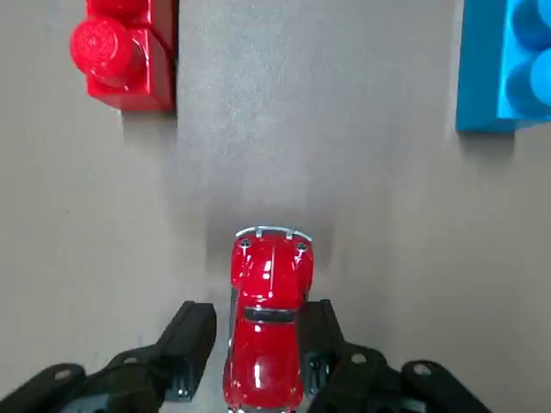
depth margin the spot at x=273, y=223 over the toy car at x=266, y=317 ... 0.039 metres
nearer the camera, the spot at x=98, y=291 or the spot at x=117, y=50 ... the spot at x=117, y=50
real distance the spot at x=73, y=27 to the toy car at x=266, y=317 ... 0.194 metres
